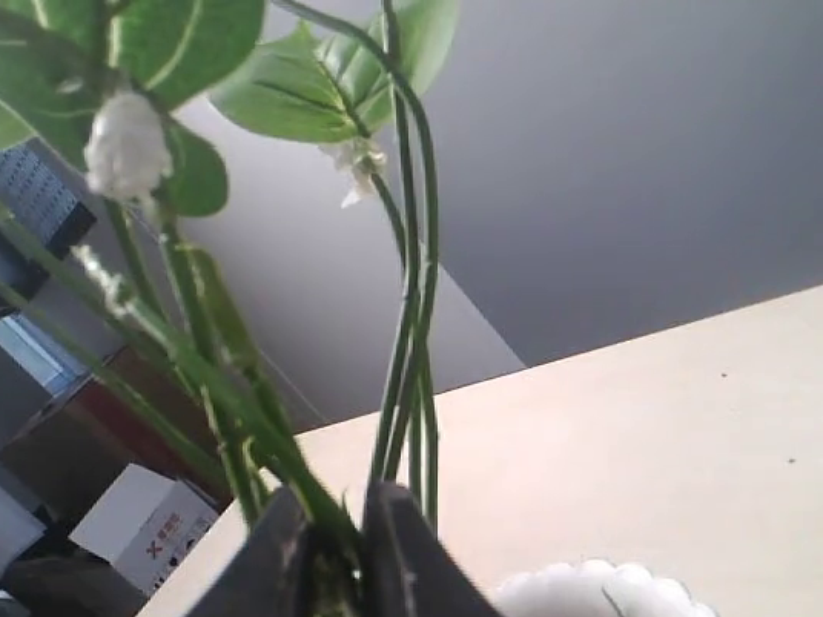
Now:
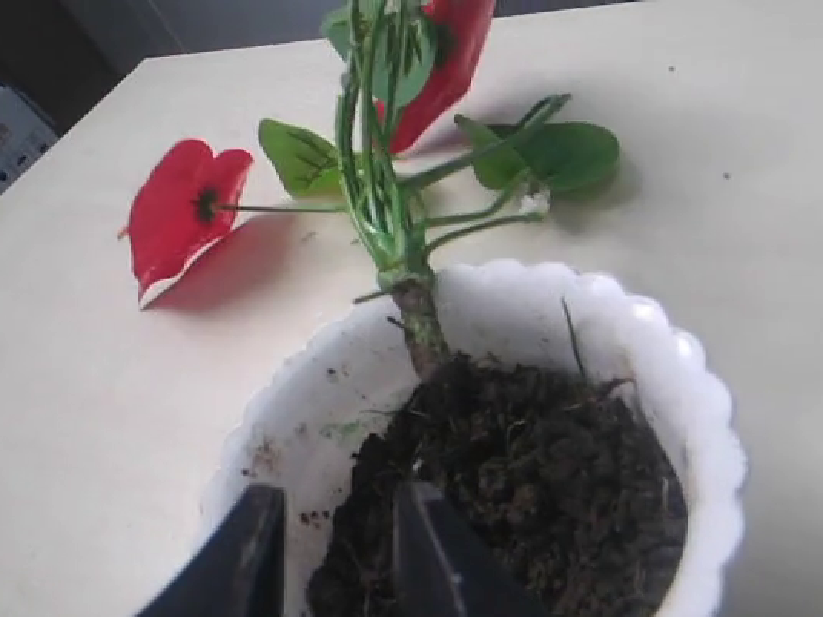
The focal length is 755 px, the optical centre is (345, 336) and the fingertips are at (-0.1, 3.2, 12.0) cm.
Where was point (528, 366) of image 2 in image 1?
out of view
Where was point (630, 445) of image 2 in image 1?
out of view
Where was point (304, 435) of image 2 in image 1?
out of view
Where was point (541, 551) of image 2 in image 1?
out of view
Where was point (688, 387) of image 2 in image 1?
out of view
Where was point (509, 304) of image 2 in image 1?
[569, 604]
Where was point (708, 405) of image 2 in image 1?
out of view
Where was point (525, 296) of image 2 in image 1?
[580, 594]
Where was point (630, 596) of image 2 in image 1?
out of view
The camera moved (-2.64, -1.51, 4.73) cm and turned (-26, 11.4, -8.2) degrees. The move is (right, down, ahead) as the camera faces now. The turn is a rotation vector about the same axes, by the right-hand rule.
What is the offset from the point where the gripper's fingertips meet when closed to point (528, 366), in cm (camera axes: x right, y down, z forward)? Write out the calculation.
Match in image 1: out of view, so can't triangulate
Depth ≈ 18.7 cm
Right of the camera = (x - centre x) * depth / focal length = (528 - 345) * 18.7 / 755 = 4.5 cm
Down from the camera = (y - centre y) * depth / focal length = (366 - 336) * 18.7 / 755 = 0.7 cm
Offset = (right, down, depth) - fingertips = (4.5, 0.7, 18.7) - (-0.1, 3.2, 12.0) = (4.6, -2.5, 6.7) cm
Between the fingers? no
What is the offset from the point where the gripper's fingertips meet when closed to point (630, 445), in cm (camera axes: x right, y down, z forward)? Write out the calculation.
Match in image 1: out of view, so can't triangulate
Depth ≈ 16.3 cm
Right of the camera = (x - centre x) * depth / focal length = (630 - 345) * 16.3 / 755 = 6.2 cm
Down from the camera = (y - centre y) * depth / focal length = (445 - 336) * 16.3 / 755 = 2.4 cm
Offset = (right, down, depth) - fingertips = (6.2, 2.4, 16.3) - (-0.1, 3.2, 12.0) = (6.3, -0.8, 4.3) cm
Between the fingers? no
